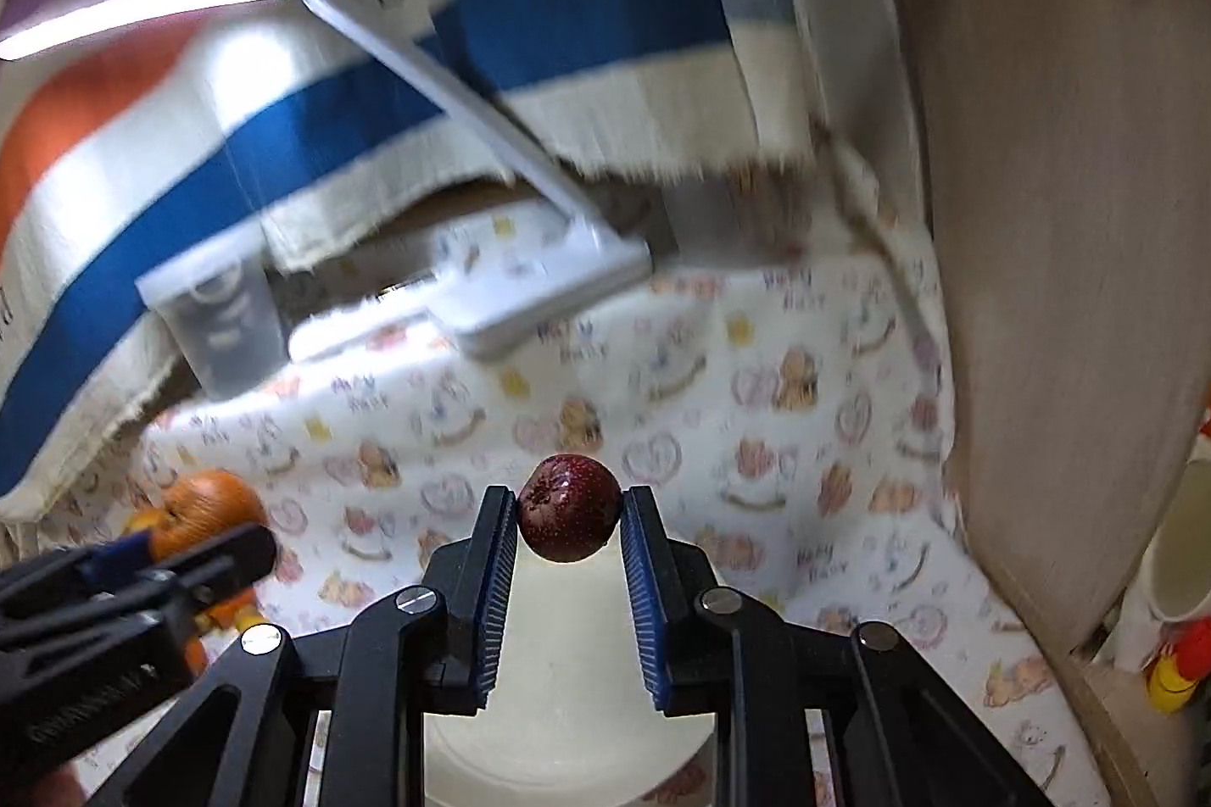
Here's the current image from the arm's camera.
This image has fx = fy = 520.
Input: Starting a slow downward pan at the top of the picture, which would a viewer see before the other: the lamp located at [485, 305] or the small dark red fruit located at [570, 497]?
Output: the lamp
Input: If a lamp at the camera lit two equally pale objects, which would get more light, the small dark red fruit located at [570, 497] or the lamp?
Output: the small dark red fruit
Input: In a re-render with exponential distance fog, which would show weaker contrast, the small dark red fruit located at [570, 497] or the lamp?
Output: the lamp
